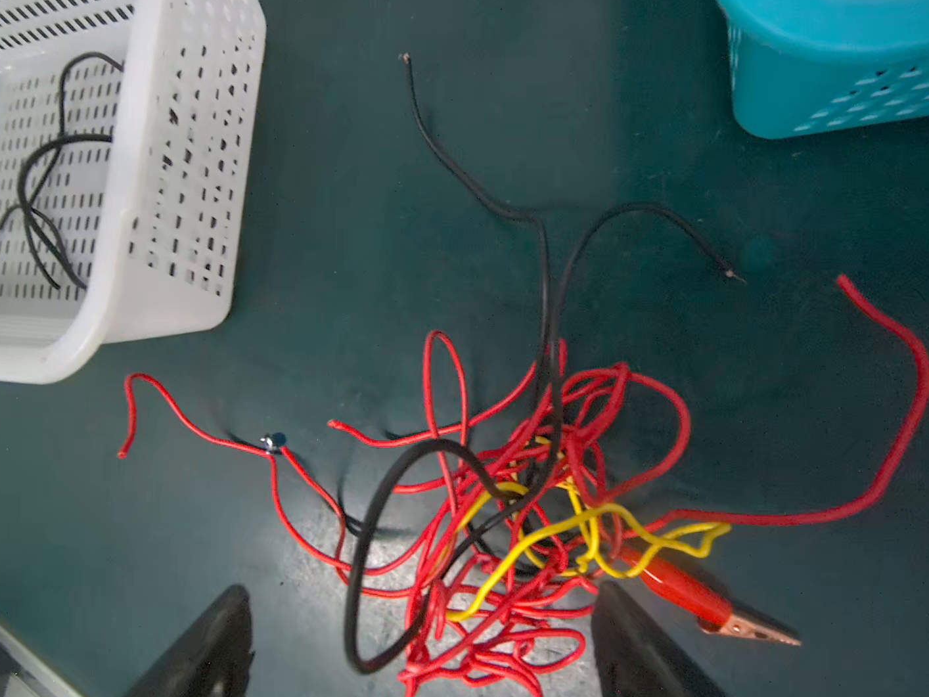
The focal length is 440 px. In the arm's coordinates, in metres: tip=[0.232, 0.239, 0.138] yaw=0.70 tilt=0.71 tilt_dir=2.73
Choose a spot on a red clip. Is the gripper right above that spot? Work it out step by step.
Red clip: at (684, 591)
Spot straight below the gripper: (498, 524)
Gap right in the image ≈ 0.068 m
Gap up in the image ≈ -0.023 m
Image right, in the arm's axes = (cos(yaw), sin(yaw)) = (cos(0.70), sin(0.70)) = (0.765, 0.644)
Image up, in the arm's axes = (-sin(yaw), cos(yaw)) = (-0.644, 0.765)
Move = gap right * image right + gap up * image up = 0.068 * (0.765, 0.644) + (-0.023) * (-0.644, 0.765) = (0.067, 0.026) m
Target = tip + move = (0.232, 0.239) + (0.067, 0.026) = (0.299, 0.265) m
Length of the move = sqrt(0.067^2 + 0.026^2) = 0.072 m
Lined up (within 0.02 m)? 0.072 >= 0.02, so no
